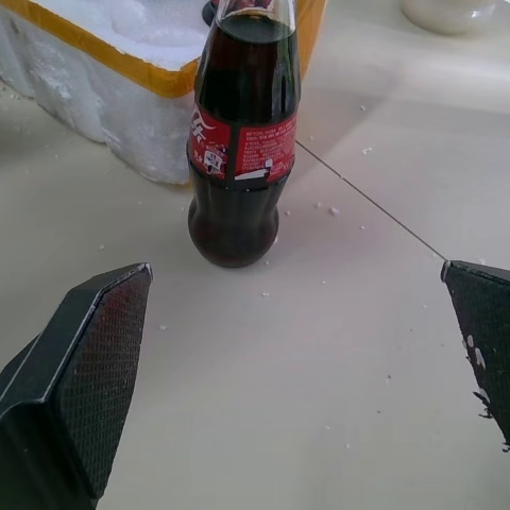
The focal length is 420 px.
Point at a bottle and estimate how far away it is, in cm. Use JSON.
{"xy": [248, 84], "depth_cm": 17.3}
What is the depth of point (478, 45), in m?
0.49
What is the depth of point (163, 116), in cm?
22.8
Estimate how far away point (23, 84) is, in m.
0.32
